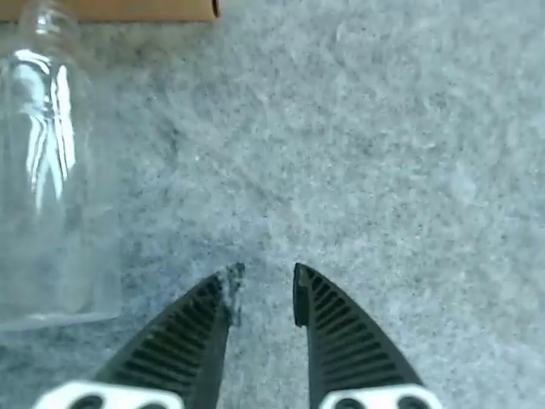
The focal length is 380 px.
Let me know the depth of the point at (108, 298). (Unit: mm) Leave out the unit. 137
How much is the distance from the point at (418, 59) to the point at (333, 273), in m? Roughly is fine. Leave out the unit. 0.10
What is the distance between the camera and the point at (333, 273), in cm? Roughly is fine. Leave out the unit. 15
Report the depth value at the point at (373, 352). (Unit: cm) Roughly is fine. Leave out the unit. 9
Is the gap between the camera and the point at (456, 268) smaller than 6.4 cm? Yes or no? no
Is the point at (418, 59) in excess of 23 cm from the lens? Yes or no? no
